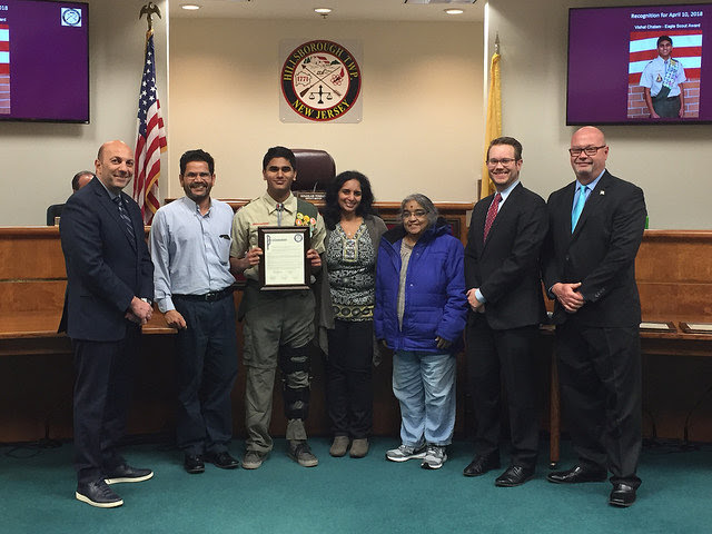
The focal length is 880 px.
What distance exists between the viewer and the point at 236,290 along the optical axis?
190 inches

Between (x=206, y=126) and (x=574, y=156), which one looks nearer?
(x=574, y=156)

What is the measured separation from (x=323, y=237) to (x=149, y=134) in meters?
2.62

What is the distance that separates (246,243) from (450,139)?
17.0 feet

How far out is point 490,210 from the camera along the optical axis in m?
4.36

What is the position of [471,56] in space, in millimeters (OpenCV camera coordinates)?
(1205, -2207, 9188)

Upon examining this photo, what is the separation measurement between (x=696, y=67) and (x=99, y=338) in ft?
16.1

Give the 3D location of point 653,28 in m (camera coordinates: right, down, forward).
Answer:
(2.23, -1.79, 6.57)

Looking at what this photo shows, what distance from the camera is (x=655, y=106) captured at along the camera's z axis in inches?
261

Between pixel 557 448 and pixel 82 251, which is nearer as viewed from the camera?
pixel 82 251

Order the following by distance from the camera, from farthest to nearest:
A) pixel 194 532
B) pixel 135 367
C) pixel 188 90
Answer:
pixel 188 90 > pixel 135 367 > pixel 194 532

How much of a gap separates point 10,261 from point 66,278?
0.30m

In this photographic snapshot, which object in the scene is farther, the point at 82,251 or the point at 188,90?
the point at 188,90

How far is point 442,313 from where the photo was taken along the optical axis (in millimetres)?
4484

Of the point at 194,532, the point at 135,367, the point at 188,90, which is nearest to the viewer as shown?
the point at 194,532

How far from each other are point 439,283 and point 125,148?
1674 millimetres

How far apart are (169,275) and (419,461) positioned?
5.30 ft

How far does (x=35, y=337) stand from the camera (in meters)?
4.31

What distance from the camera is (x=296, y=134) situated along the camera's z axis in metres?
9.03

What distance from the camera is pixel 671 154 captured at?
271 inches

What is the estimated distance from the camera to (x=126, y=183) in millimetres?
4016

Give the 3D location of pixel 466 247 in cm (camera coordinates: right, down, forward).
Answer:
(56, -10, 446)

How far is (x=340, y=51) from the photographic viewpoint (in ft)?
29.7
